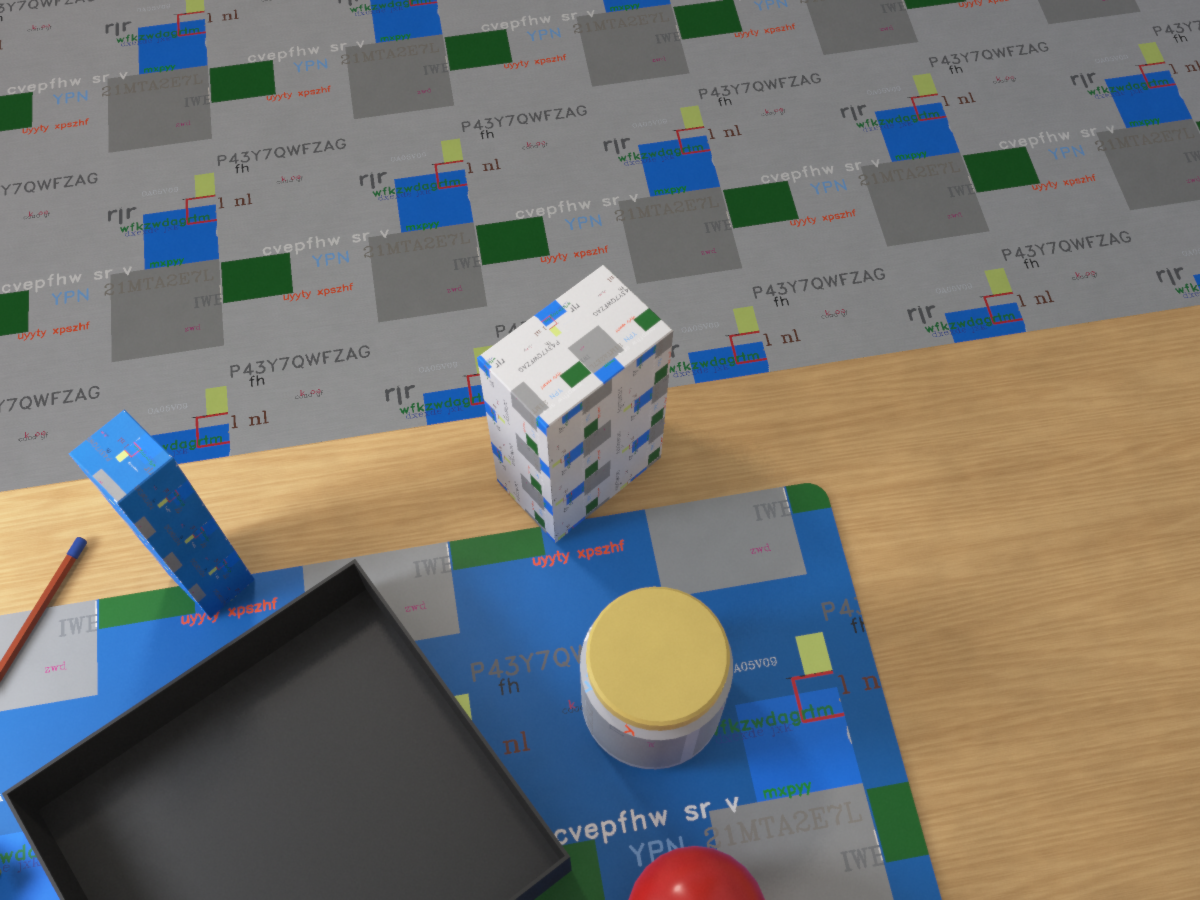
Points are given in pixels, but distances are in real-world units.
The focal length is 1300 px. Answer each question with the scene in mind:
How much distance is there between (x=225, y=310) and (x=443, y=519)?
44.04 inches

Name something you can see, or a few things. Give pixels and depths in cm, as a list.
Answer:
- bin (292, 777): 79.9 cm

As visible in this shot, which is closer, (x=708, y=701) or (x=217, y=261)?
(x=708, y=701)

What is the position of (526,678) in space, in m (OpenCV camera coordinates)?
(-0.047, 0.145, 0.830)

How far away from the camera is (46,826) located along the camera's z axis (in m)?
0.784

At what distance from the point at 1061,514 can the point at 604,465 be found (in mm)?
316

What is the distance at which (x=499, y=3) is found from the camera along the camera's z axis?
84.48 inches

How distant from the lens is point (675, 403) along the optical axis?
36.27 inches

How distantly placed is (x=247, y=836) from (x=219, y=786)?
0.119ft

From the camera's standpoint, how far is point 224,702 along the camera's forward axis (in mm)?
820

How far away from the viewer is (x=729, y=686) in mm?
746

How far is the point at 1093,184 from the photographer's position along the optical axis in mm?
1984

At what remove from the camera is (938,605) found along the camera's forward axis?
0.855 m

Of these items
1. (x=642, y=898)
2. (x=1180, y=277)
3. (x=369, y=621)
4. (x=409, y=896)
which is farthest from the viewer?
(x=1180, y=277)

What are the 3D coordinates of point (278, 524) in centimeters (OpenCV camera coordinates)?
(-21.7, 5.0, 88.0)

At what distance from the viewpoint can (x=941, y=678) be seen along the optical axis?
0.833 m

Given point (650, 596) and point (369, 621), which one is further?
point (369, 621)

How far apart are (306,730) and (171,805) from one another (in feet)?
0.295
